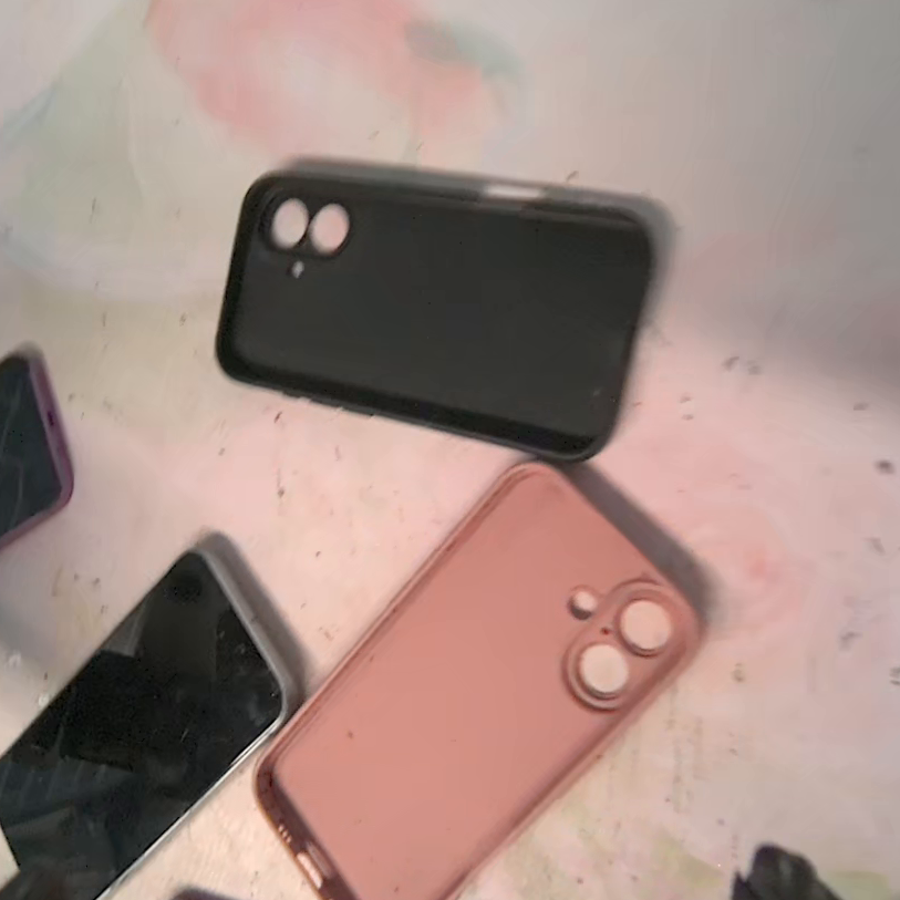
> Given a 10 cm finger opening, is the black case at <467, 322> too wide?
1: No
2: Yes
1
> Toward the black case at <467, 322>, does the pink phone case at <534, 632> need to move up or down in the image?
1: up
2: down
1
